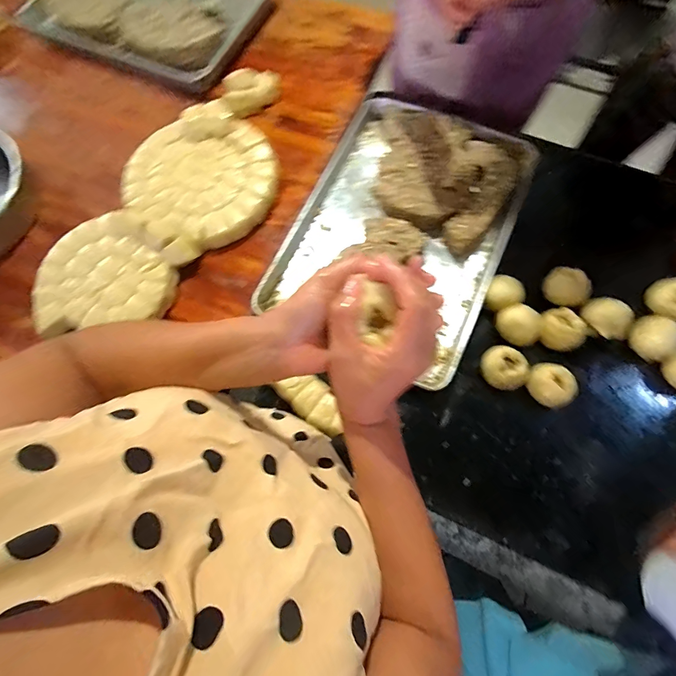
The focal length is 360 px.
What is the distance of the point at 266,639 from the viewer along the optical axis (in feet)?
0.622

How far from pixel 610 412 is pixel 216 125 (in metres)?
0.974

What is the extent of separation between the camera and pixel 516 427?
65.1 centimetres

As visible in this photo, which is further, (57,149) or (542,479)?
(57,149)

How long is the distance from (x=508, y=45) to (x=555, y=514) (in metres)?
0.889

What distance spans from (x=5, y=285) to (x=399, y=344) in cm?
95.5

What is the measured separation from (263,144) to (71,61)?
2.042 feet

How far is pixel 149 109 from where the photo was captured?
2.934 ft

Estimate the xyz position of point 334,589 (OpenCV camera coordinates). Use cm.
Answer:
(-0.2, 16.2, 23.3)

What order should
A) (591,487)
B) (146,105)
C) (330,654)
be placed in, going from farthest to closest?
1. (146,105)
2. (591,487)
3. (330,654)

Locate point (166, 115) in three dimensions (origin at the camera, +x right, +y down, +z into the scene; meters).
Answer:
(-0.429, -0.559, 0.904)

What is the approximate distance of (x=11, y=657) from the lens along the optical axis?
0.152 meters

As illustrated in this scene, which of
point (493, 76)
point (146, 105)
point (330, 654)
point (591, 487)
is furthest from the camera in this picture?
point (146, 105)

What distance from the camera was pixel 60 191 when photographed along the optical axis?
805 mm

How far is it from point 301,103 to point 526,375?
798 mm

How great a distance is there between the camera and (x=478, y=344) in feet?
2.439

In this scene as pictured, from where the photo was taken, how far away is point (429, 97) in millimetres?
953

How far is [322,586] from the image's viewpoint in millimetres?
229

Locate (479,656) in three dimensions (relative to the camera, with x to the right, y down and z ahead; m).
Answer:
(0.215, 0.483, 0.548)

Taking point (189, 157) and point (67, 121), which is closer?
point (189, 157)

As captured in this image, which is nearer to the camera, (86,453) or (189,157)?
(86,453)

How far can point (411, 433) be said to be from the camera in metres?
0.665

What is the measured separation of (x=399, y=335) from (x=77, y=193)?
2.979ft
